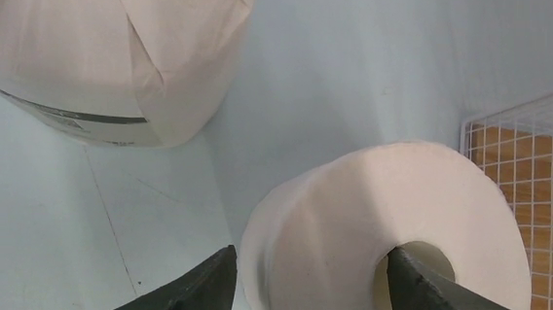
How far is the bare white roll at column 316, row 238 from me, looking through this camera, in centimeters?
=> 12.8
